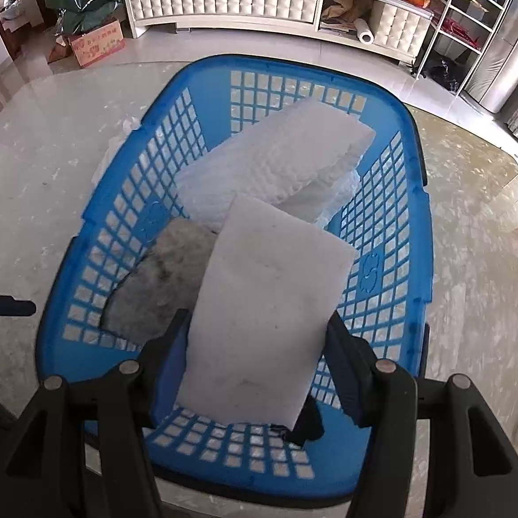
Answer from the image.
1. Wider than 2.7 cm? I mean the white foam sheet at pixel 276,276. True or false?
True
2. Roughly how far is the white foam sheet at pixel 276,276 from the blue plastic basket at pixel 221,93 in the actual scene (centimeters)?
20.6
